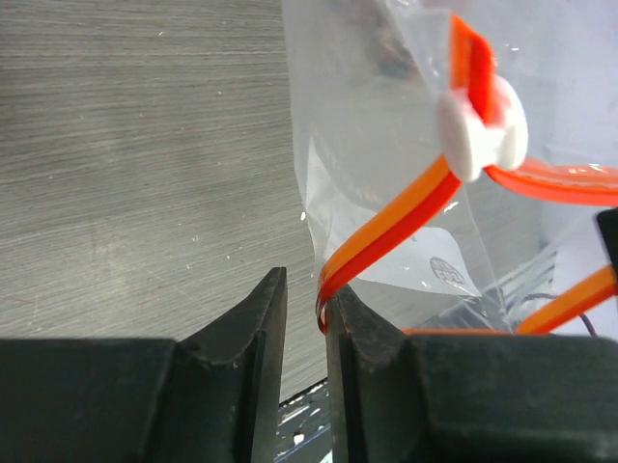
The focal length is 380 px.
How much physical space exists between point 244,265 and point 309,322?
0.103m

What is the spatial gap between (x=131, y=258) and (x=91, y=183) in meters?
0.059

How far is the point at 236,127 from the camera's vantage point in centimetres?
30.0

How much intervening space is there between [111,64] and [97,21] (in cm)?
2.5

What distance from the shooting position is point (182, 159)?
0.919 ft

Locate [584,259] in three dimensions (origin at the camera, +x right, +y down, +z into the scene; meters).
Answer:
(0.520, 0.051, 0.707)

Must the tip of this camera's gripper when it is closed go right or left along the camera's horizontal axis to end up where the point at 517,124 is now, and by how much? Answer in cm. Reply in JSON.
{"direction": "right", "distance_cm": 4.6}

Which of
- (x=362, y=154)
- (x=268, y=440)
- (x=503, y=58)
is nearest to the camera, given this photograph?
(x=268, y=440)

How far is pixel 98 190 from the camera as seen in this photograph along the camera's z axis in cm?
25.2

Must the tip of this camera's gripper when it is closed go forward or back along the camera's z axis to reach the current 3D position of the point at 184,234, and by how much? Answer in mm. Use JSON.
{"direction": "forward", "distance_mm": 144}

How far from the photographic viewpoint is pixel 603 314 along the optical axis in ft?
2.292

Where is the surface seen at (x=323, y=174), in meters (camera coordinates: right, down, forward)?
(0.013, -0.055, 0.353)

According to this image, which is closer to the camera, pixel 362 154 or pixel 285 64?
pixel 285 64

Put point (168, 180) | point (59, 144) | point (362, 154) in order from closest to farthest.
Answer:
point (59, 144) → point (168, 180) → point (362, 154)

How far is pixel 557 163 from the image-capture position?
2.133ft

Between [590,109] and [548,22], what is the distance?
0.171 metres

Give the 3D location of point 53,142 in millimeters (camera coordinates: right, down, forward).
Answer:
(-159, -56, 232)

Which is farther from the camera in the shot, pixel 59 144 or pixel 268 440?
pixel 59 144

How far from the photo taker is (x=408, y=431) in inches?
1.35

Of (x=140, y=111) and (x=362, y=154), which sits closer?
(x=140, y=111)

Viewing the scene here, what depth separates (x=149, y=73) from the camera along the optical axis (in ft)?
0.838

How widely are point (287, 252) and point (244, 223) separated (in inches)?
2.12

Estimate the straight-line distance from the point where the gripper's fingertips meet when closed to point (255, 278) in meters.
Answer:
0.197

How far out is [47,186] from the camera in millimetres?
235

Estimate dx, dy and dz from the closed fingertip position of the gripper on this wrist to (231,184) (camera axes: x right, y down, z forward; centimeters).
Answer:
(-6.1, -5.6, 15.8)

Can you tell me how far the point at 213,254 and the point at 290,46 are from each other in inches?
7.21

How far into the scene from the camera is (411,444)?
3.3 cm
